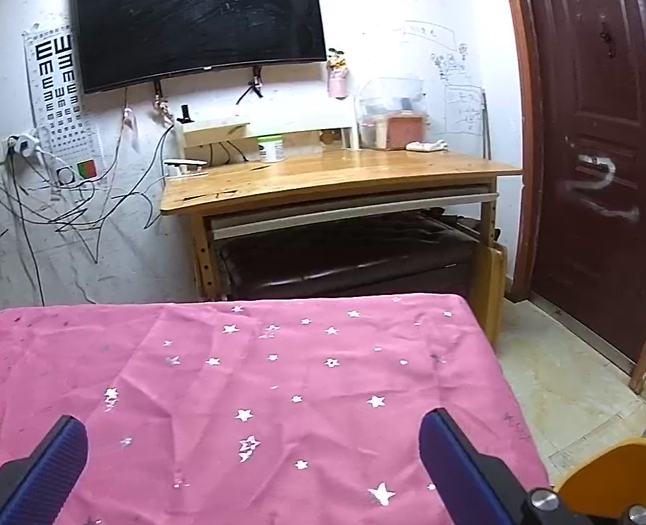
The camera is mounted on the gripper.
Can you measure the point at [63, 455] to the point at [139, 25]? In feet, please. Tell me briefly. roughly 5 ft
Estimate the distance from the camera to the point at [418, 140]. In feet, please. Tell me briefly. Looks like 5 ft.
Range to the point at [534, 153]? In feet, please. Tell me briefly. Roughly 5 ft.
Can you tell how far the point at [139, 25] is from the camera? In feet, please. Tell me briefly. About 4 ft.
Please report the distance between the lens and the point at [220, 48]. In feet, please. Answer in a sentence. The camera is 4 ft from the point at [220, 48].
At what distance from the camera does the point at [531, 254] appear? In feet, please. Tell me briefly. Roughly 6 ft.
